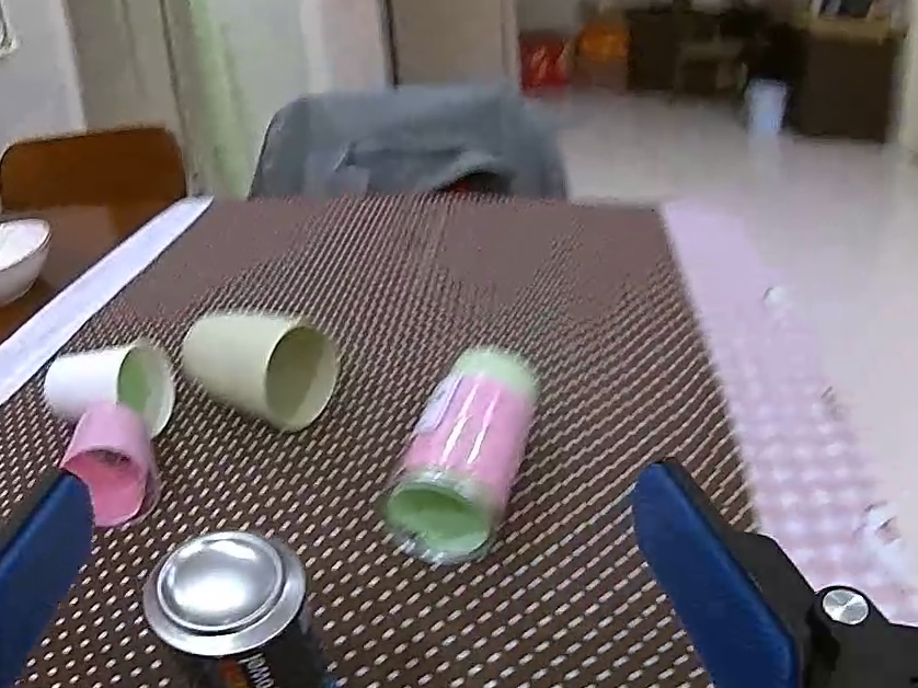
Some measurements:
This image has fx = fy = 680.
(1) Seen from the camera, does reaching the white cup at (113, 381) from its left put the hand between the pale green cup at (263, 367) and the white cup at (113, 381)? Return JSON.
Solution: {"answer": "no"}
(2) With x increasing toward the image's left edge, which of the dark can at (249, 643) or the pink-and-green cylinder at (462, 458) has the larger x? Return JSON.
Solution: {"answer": "the dark can"}
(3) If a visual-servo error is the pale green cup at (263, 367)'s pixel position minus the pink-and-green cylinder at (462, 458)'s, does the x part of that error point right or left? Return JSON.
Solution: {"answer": "left"}
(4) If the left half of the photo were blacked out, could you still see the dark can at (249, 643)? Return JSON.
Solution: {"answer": "no"}
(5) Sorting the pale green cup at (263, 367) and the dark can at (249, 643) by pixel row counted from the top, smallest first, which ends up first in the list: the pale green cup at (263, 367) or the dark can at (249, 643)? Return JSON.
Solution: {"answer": "the pale green cup"}
